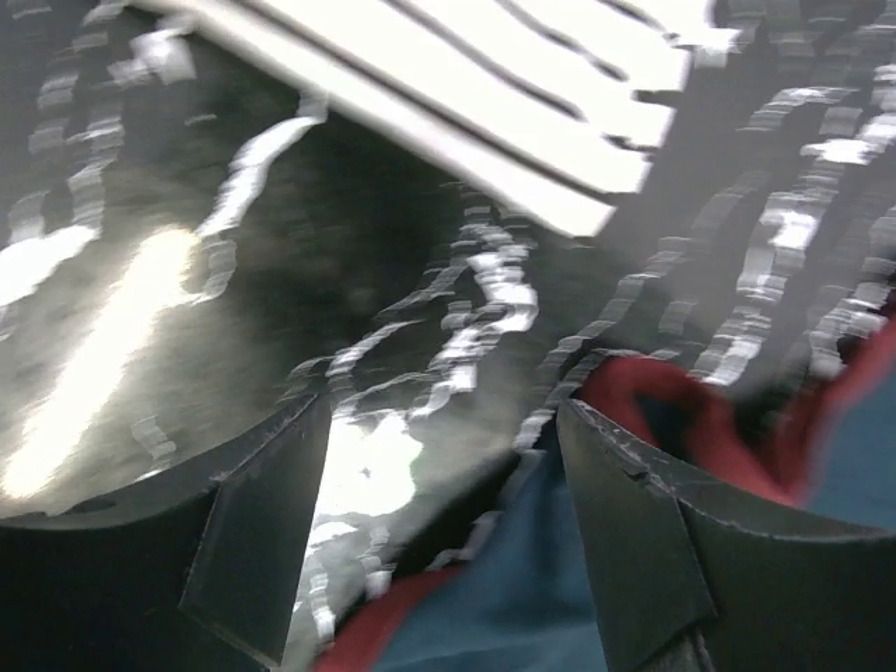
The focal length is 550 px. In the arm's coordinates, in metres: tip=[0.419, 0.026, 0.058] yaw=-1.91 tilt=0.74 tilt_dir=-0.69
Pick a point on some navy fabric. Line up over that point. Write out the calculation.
Navy fabric: pixel (514, 612)
Spot straight below the gripper: (404, 373)
Gap right in the picture ≈ 0.034 m
Gap up in the picture ≈ -0.084 m
Picture right, in the arm's axes = (cos(yaw), sin(yaw)) = (cos(-1.91), sin(-1.91)) = (-0.333, -0.943)
Picture up, in the arm's axes = (-sin(yaw), cos(yaw)) = (0.943, -0.333)
Move = gap right × picture right + gap up × picture up = 0.034 × (-0.333, -0.943) + (-0.084) × (0.943, -0.333) = (-0.091, -0.004) m
Target = tip + move = (0.419, 0.026) + (-0.091, -0.004) = (0.328, 0.022) m
Distance to move = √((-0.091)² + (-0.004)²) = 0.091 m
Already lined up (within 0.02 m)? 0.091 ≥ 0.02, so no
